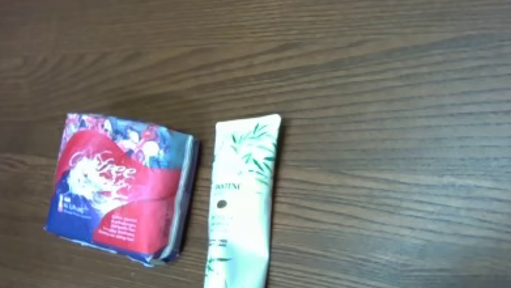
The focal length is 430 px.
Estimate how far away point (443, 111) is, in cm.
35.1
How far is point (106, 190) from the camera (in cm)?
37.6
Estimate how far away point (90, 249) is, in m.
0.455
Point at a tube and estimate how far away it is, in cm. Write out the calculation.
Location: (247, 136)
Opposite edges: (209, 236), (269, 241)
Span in the image = sqrt((269 - 209)**2 + (241 - 236)**2) = 60 px
Real span ~ 5.2 cm
Distance = focal length * real span / span in the image = 430 * 5.2 / 60 = 37.3 cm
